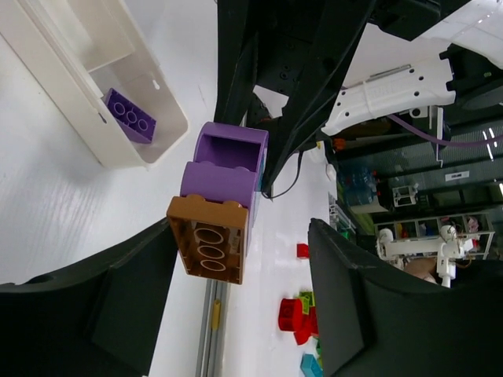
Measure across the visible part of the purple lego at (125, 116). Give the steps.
Real span ≈ 6.4 cm
Edges: (105, 101), (152, 137)
Span in pixels = √((152 - 105)² + (137 - 101)²) = 59 px
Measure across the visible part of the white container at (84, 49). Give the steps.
Real span ≈ 10.8 cm
Edges: (54, 101), (140, 34)
Span in pixels = √((140 - 54)² + (101 - 34)²) = 109 px
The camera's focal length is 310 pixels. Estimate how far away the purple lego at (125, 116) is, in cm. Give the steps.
Distance from the camera = focal length × real span / span in pixels = 310 × 6.4 / 59 = 33.6 cm
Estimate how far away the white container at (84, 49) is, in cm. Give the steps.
Distance from the camera = focal length × real span / span in pixels = 310 × 10.8 / 109 = 30.7 cm
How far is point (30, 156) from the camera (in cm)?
26.2
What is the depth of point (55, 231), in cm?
26.8
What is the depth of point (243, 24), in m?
0.151
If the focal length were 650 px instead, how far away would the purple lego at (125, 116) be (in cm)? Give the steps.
Distance from the camera = focal length × real span / span in pixels = 650 × 6.4 / 59 = 70.5 cm
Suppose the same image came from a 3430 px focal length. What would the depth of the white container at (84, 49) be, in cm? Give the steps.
Distance from the camera = focal length × real span / span in pixels = 3430 × 10.8 / 109 = 339.9 cm
